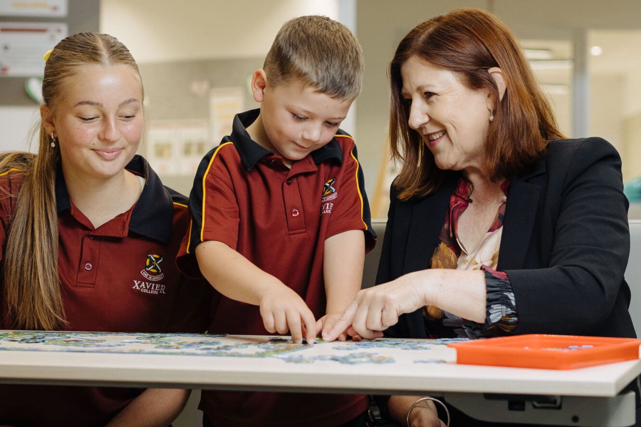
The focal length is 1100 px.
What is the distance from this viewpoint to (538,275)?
5.29ft

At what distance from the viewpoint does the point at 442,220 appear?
195cm

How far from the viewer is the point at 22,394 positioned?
179 centimetres

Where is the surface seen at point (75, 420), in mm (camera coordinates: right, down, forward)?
(-394, 331, 1792)

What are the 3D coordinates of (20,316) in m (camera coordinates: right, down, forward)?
(-0.50, 0.17, 1.86)

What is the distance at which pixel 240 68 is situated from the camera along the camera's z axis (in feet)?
25.0

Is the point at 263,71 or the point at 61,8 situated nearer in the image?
the point at 263,71

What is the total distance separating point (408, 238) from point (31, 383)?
2.52 feet

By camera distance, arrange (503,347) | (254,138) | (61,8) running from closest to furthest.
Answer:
1. (503,347)
2. (254,138)
3. (61,8)

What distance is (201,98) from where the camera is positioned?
7.75 meters

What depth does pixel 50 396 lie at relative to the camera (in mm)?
1791

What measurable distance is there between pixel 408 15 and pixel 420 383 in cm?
945

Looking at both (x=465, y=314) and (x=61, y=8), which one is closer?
(x=465, y=314)

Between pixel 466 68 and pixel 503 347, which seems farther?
pixel 466 68

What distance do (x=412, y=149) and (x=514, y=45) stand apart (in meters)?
0.27

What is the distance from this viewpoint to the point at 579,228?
1.70 metres

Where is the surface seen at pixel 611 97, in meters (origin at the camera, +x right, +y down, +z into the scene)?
(3.22, -1.28, 12.12)

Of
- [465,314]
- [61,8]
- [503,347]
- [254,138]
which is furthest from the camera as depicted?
[61,8]

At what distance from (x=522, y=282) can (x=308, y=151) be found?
17.3 inches

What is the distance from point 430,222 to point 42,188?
2.21 feet

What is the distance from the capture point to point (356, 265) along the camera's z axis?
5.98ft

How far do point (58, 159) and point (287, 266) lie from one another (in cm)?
45

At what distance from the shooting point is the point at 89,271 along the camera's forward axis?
187cm
